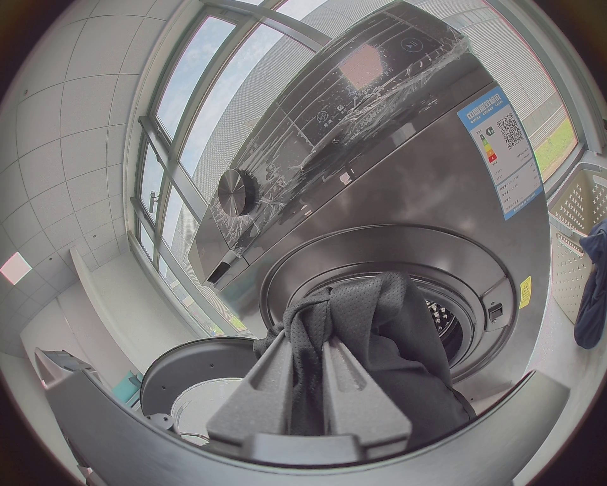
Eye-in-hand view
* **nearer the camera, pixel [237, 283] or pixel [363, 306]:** pixel [363, 306]
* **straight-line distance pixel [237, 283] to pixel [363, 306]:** 0.28 m
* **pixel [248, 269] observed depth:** 0.26 m
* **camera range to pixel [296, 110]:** 0.13 m
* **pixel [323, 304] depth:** 0.07 m
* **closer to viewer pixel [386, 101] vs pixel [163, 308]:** pixel [386, 101]
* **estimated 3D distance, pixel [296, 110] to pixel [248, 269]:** 0.23 m
